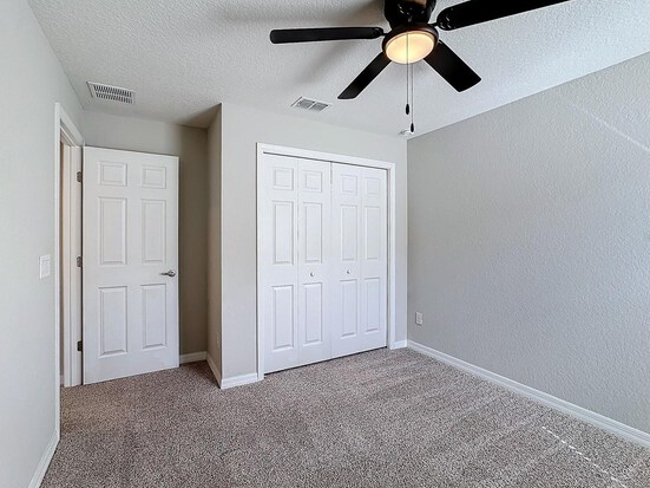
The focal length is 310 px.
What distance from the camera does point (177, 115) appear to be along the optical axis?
273 cm

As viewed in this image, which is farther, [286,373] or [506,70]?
[286,373]

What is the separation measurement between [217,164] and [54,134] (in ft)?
3.66

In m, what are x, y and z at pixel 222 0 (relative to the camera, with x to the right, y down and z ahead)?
(-0.49, -1.16, 1.43)

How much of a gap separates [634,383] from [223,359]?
2.80 m

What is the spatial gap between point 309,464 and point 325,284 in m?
1.63

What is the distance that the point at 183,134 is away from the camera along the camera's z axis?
118 inches

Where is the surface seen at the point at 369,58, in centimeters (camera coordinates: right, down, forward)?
(28, -116, 193)

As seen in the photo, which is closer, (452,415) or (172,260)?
(452,415)

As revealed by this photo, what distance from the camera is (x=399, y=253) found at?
3.55 meters

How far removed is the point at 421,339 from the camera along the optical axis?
345 centimetres

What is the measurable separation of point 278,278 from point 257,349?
0.64 metres

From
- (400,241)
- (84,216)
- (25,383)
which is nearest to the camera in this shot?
(25,383)

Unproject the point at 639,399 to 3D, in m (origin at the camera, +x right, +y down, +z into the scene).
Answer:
(1.93, 0.95, 2.02)

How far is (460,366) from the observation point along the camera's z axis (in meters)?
3.03

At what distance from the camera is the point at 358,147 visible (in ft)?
10.7

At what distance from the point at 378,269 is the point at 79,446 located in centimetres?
279

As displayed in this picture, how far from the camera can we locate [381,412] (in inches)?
89.0

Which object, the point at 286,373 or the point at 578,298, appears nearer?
the point at 578,298

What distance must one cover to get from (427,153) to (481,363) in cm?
210

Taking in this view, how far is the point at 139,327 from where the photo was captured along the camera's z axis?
2749 millimetres

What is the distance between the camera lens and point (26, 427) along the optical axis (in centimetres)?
140

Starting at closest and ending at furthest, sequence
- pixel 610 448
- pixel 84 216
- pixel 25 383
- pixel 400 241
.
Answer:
1. pixel 25 383
2. pixel 610 448
3. pixel 84 216
4. pixel 400 241
